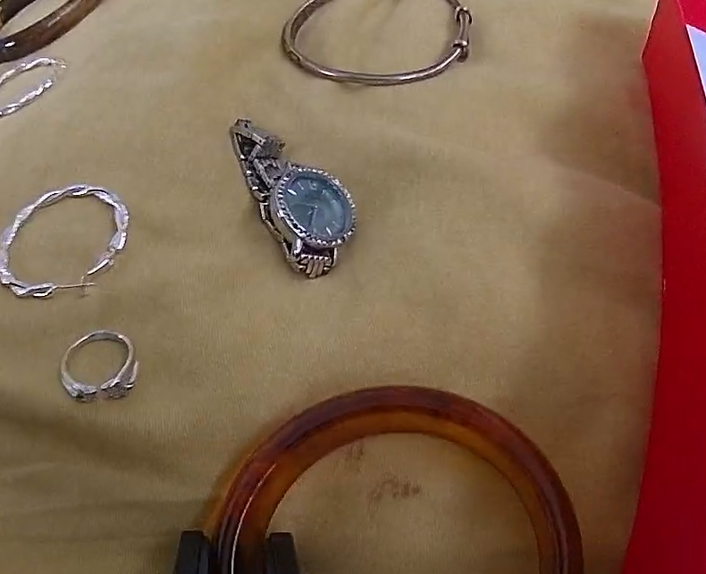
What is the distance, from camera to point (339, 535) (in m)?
0.098

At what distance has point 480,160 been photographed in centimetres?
15.0

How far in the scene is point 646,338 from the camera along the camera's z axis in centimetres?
11.9

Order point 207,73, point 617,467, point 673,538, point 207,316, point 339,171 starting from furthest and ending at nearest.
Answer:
1. point 207,73
2. point 339,171
3. point 207,316
4. point 617,467
5. point 673,538

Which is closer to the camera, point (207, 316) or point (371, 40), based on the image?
point (207, 316)

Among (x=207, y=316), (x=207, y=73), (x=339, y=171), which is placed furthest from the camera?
(x=207, y=73)

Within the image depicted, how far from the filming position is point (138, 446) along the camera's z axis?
0.350 feet

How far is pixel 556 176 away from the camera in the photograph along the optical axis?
146 millimetres

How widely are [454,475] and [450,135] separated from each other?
96mm

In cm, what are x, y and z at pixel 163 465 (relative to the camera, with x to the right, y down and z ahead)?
(-3.9, 3.7, 10.5)

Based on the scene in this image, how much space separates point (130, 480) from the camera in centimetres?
10.3

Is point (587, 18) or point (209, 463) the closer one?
point (209, 463)

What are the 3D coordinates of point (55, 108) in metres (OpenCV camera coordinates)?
(-0.101, -0.070, 0.171)

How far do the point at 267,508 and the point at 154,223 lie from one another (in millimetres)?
81

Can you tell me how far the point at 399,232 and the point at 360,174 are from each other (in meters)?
0.023

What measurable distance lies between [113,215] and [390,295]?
7.8 cm

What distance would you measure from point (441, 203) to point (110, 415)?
0.316 feet

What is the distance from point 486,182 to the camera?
0.476 ft

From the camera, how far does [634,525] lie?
0.097m

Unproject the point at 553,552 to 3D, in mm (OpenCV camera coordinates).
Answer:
(42, 49, 95)

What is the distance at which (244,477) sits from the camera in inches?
4.04
